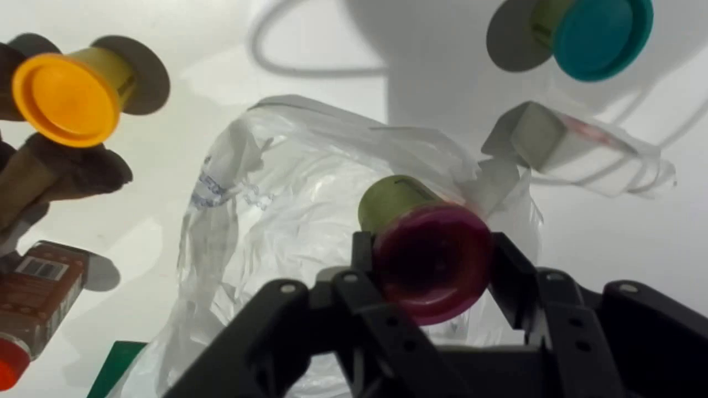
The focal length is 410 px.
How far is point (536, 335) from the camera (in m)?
0.111
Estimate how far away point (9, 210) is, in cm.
26.9
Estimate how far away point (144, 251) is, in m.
0.355
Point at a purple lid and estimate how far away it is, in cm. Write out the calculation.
Location: (431, 265)
Endpoints: (407, 213), (465, 310)
Span in pixels = sqrt((465 - 407)**2 + (310 - 213)**2) = 113 px
Physical span ~ 4.6 cm
Depth = focal length * physical span / span in pixels = 410 * 4.6 / 113 = 16.7 cm
